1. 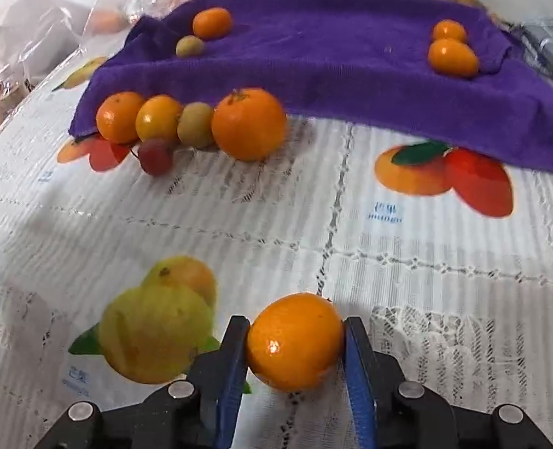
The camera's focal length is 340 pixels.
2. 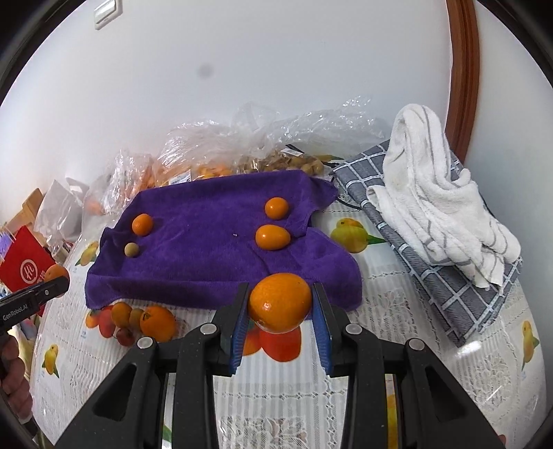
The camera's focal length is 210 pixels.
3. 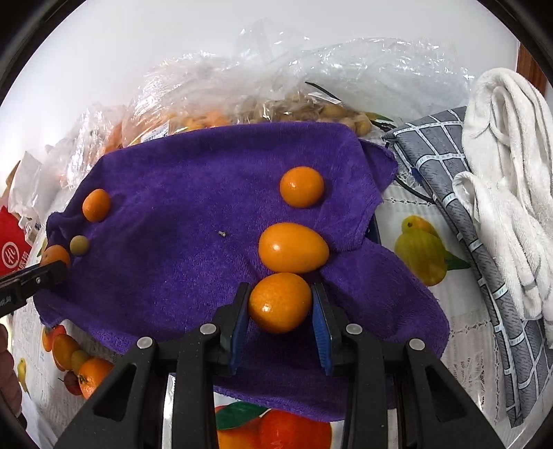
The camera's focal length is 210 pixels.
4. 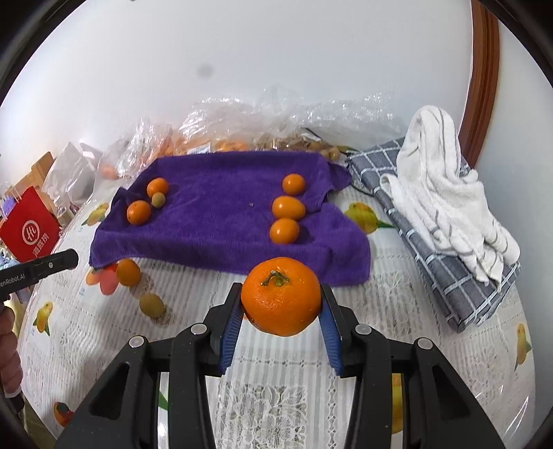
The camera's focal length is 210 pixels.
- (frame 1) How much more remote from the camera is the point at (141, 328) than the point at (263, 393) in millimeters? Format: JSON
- {"estimate_mm": 20}
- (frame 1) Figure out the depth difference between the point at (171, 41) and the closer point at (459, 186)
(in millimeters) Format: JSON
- {"estimate_mm": 124}
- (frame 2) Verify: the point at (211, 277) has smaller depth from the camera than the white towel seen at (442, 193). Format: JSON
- {"estimate": false}
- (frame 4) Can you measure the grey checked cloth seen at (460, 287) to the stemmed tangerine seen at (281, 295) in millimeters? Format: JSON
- {"estimate_mm": 217}
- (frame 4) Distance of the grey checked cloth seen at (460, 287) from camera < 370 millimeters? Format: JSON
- {"estimate": true}
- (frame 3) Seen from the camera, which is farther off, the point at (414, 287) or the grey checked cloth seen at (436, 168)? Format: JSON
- {"estimate": "grey checked cloth seen at (436, 168)"}
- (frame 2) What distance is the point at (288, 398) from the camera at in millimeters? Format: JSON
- {"estimate_mm": 150}
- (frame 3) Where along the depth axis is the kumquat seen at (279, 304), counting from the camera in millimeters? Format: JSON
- {"estimate_mm": 97}
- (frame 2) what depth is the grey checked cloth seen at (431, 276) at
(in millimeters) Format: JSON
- {"estimate_mm": 185}
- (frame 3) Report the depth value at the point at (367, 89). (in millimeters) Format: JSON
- {"estimate_mm": 192}
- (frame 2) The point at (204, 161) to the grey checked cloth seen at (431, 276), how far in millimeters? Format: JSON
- {"estimate_mm": 417}
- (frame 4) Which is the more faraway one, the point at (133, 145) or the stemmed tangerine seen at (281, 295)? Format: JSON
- {"estimate": "point at (133, 145)"}
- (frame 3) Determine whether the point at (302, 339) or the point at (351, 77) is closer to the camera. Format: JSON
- {"estimate": "point at (302, 339)"}
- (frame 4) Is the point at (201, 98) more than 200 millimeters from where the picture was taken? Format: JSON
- {"estimate": true}
